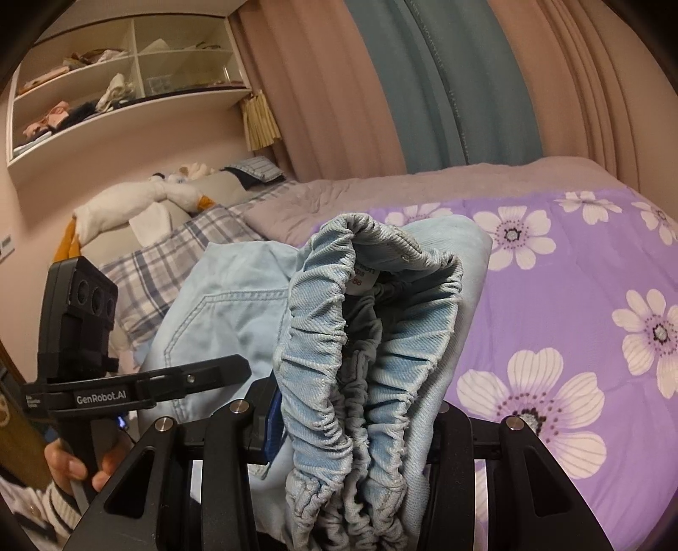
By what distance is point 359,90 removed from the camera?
1.169 metres

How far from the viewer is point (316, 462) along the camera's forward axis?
0.217ft

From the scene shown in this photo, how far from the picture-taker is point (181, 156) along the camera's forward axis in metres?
1.209

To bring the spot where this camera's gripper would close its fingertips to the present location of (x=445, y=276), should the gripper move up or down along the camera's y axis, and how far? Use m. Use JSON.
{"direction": "up", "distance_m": 0.041}

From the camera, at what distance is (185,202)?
1029 millimetres

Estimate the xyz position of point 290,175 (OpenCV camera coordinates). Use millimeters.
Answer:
(-325, -796, 1666)

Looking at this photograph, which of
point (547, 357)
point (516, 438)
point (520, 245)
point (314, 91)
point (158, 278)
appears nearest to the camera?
point (516, 438)

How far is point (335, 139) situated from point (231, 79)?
866 millimetres

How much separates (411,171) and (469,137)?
391 millimetres

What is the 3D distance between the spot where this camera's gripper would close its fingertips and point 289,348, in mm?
62

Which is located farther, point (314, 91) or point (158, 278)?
point (314, 91)

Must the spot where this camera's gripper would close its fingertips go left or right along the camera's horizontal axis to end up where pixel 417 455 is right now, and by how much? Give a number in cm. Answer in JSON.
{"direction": "right", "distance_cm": 2.4}

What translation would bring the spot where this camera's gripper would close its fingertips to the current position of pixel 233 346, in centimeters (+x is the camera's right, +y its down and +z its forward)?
(-7.5, 0.3, 4.3)

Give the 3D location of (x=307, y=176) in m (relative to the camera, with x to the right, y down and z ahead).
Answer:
(-0.204, -0.769, 1.643)

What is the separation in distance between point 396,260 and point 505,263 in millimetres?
522

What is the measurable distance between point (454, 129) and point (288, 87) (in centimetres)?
108.6

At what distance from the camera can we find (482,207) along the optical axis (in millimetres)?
604

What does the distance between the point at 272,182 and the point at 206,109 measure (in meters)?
0.756

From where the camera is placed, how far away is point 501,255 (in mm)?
496

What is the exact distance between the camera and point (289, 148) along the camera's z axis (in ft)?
5.041

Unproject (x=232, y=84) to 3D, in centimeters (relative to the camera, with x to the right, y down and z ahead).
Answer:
(-69.2, -135.6, 121.1)

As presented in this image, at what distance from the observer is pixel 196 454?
0.063 metres

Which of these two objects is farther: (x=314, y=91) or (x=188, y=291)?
(x=314, y=91)

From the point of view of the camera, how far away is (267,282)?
181mm

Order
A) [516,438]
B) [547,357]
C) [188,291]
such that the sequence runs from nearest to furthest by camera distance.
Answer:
[516,438] → [188,291] → [547,357]

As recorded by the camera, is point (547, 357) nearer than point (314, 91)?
Yes

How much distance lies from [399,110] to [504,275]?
1.181 meters
